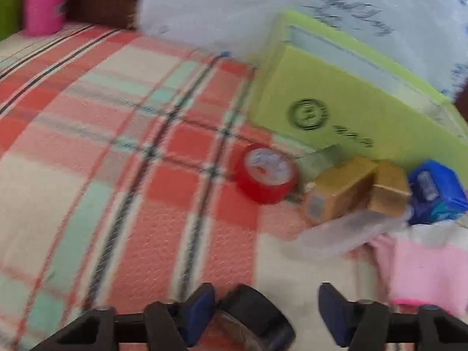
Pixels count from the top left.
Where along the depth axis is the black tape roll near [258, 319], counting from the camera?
Close to 12.7 centimeters.

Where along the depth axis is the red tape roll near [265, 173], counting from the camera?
Close to 21.2 centimeters.

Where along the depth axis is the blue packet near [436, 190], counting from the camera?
Close to 24.6 centimeters.

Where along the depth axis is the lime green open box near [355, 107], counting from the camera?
Close to 23.9 centimeters.

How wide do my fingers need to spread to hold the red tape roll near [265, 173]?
4.7 centimeters, roughly.

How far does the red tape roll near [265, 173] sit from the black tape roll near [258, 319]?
~11.5 centimeters

